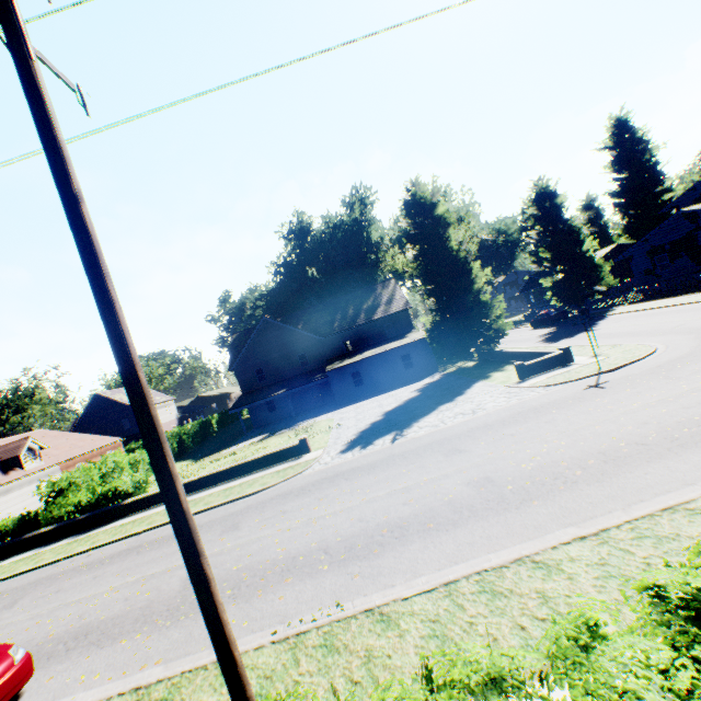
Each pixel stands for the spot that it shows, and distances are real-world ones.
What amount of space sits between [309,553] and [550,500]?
5.70m

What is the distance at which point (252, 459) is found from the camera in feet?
60.4

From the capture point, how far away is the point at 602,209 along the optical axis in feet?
208

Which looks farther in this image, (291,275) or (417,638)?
(291,275)

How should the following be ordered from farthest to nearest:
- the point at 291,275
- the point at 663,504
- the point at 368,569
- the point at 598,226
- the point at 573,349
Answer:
the point at 598,226 → the point at 291,275 → the point at 573,349 → the point at 368,569 → the point at 663,504

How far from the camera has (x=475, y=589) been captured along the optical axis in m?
5.61

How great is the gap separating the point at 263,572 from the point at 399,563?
3.57 m

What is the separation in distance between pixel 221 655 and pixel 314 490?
940 cm

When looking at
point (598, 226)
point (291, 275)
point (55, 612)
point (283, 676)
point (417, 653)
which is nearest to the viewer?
point (417, 653)

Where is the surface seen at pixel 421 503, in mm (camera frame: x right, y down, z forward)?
(1857, 4015, 9211)

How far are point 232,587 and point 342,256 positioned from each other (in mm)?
48449

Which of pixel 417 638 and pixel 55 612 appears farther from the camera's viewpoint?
pixel 55 612

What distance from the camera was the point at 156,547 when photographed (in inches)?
500

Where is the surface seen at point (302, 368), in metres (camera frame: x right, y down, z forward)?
(-5.23, 1.99, 38.50)

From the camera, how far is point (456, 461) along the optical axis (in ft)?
36.3

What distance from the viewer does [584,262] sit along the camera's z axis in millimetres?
37000

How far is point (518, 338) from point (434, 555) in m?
33.8

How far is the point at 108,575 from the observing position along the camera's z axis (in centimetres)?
1159

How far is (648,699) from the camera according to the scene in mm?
2102

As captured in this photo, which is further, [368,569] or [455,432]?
[455,432]

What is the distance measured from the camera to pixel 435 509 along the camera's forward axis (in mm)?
8648

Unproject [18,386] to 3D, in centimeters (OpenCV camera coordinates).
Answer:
(-4621, 495, 4872)

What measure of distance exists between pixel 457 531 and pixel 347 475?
6197mm
